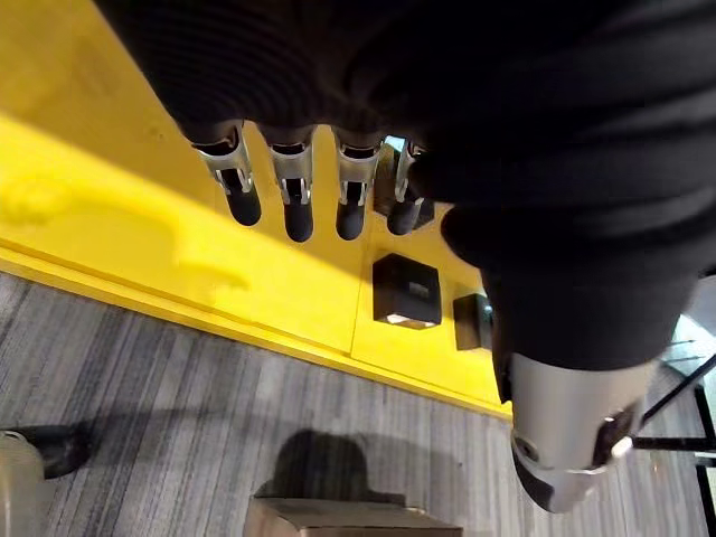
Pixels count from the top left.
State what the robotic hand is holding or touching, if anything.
The hand doesn't appear to be holding anything, and its fingers are extended over the yellow surface.
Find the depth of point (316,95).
2.8 inches
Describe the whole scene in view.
A black and silver robotic hand reaches over a bright yellow surface with a few small black boxes on it. Below the yellow surface is a grey striped floor, with part of a brown cardboard box at the bottom edge. Shadows fall across both the yellow surface and the floor.
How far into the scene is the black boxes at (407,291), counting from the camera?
24.1 inches
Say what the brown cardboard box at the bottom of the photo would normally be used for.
A cardboard box is normally used for storing or carrying things.
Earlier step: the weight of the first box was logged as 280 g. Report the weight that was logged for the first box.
The logged weight of the first box was 280 g.
